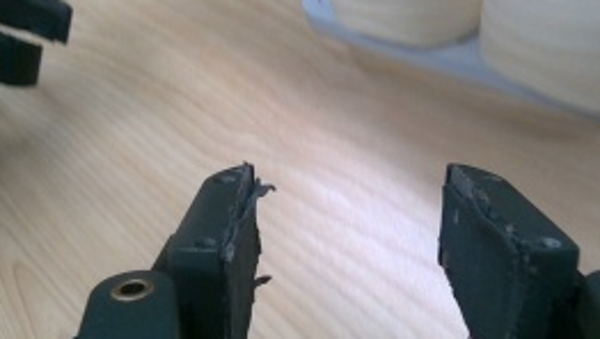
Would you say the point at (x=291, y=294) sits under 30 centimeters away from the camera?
yes

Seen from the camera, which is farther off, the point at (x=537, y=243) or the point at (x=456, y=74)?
point at (x=456, y=74)

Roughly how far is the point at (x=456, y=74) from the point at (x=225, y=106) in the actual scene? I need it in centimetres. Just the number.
12.4

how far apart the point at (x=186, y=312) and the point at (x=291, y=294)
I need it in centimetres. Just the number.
13.3

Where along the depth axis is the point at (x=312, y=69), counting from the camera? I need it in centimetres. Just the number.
27.2

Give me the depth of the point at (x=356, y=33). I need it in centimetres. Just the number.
24.5

